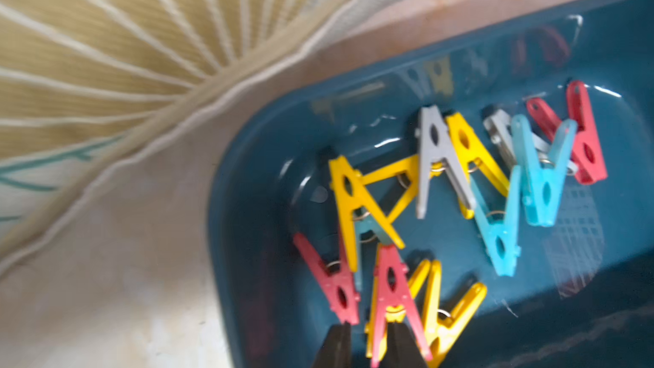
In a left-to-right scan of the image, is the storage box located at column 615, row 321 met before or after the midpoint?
after
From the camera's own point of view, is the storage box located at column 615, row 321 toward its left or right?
right
